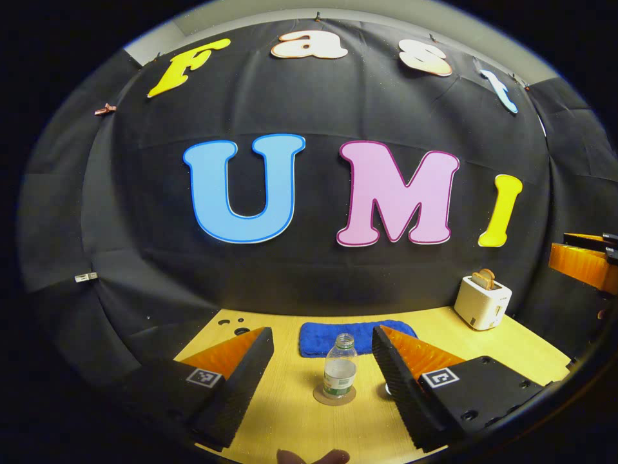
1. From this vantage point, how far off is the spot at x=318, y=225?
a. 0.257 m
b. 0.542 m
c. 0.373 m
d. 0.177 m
b. 0.542 m
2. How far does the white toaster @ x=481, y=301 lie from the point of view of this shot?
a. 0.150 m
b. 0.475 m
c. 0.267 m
b. 0.475 m
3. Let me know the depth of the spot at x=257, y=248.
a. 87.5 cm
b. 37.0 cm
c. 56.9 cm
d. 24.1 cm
c. 56.9 cm
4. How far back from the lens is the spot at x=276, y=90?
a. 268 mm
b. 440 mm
b. 440 mm
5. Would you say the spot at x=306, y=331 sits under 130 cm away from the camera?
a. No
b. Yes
b. Yes
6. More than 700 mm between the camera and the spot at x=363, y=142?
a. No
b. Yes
a. No
